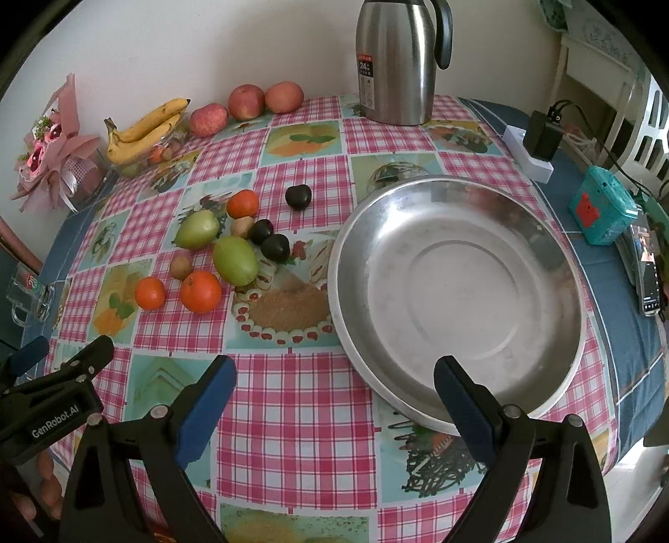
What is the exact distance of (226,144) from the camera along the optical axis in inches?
14.24

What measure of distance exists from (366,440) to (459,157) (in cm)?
34.4

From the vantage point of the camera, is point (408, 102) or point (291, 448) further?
point (408, 102)

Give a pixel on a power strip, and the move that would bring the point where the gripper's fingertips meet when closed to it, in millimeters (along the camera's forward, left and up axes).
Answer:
(529, 161), offset (117, -272, 212)

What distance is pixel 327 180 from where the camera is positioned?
0.284 metres

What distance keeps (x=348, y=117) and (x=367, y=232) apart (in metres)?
0.277

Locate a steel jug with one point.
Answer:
(395, 63)

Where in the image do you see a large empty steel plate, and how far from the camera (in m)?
(456,293), 0.203 m

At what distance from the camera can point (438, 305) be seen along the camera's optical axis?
200mm

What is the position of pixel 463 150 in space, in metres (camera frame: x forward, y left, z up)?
(0.293, -0.185, 0.195)

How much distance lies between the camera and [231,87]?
1.242 ft

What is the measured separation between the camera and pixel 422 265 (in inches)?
8.59

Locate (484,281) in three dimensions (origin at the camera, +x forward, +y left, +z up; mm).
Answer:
(204, -137, 5)

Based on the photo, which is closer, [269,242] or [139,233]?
[269,242]

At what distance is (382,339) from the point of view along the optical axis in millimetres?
191

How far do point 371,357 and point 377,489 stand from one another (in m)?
0.099

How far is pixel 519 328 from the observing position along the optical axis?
179 millimetres

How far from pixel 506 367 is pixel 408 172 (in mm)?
237

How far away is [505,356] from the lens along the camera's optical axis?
0.171 metres

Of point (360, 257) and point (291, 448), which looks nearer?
point (291, 448)
